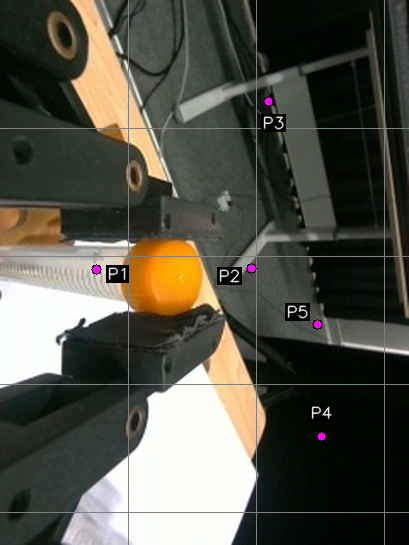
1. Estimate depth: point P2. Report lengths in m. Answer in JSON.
{"result_m": 1.88}
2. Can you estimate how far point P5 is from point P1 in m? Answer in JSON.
{"result_m": 2.77}
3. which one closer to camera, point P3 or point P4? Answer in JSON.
{"result": "point P4"}
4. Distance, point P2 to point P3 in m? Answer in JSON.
{"result_m": 0.91}
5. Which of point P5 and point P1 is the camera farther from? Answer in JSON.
{"result": "point P5"}
